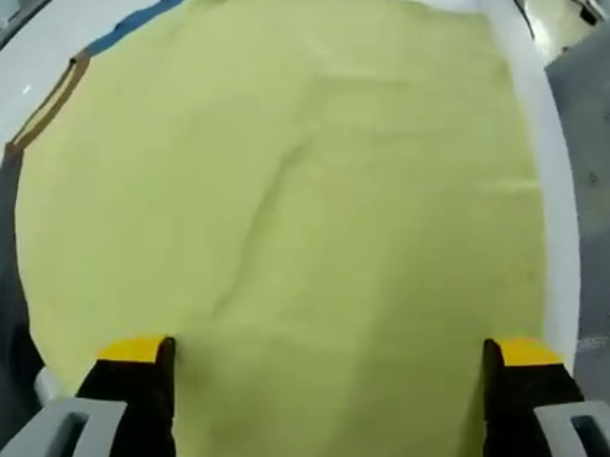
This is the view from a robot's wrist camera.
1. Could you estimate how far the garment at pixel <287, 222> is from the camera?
0.140 metres.
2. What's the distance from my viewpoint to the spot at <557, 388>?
0.057 metres.
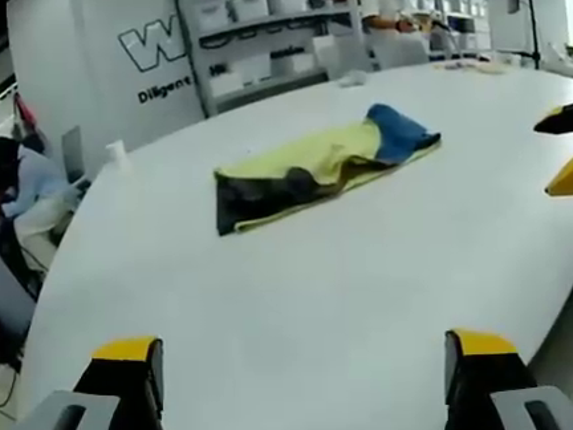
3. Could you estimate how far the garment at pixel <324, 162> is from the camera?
0.407 metres.
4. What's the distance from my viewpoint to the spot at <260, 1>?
1.786 metres.
